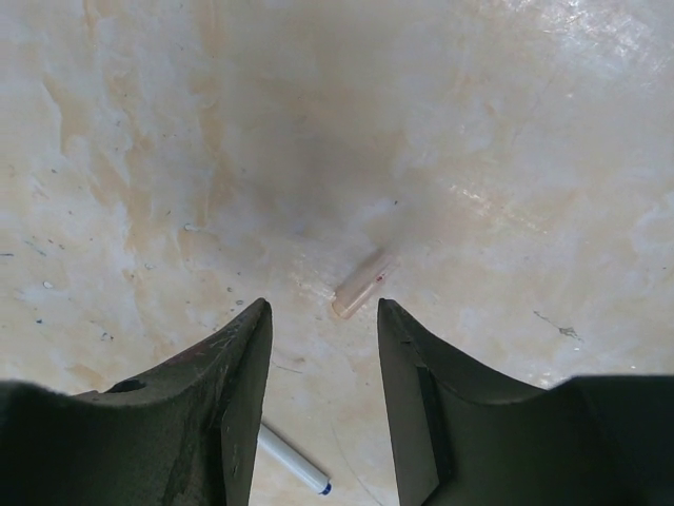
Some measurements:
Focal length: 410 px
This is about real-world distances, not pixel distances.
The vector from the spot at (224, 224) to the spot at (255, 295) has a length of 3.5 cm.
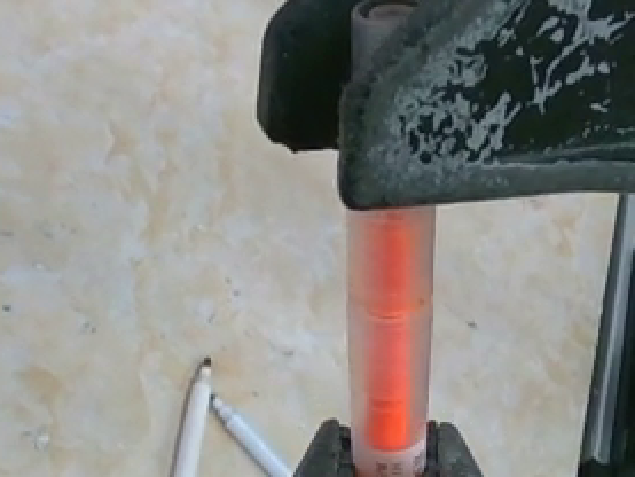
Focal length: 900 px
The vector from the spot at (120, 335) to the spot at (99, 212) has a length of 6.6 cm.
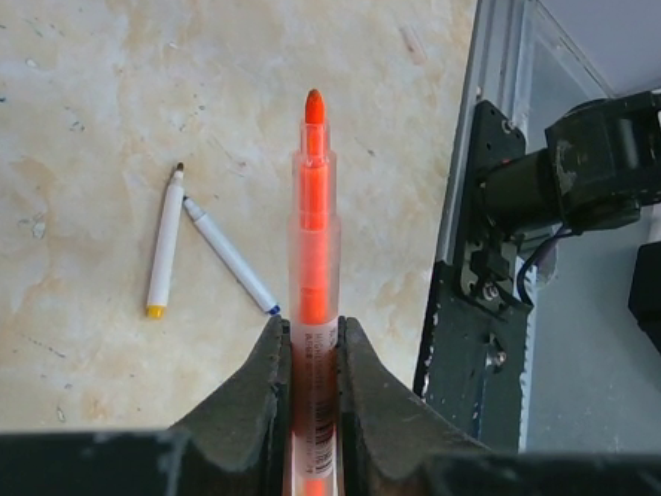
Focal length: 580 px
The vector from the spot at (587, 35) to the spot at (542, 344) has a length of 40.5 cm.
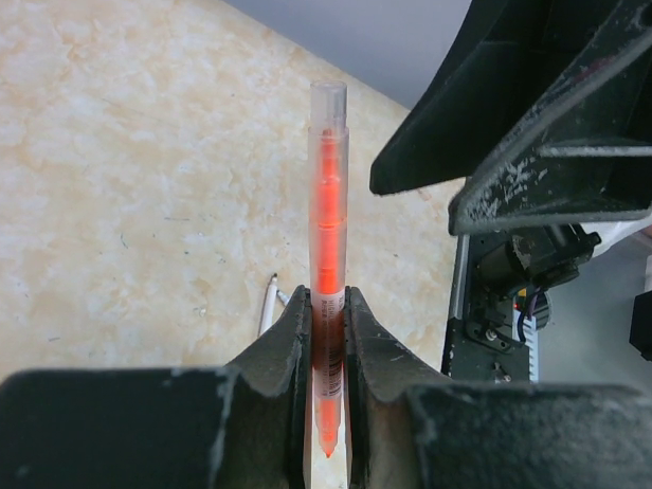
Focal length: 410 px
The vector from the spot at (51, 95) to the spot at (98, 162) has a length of 9.4 cm.
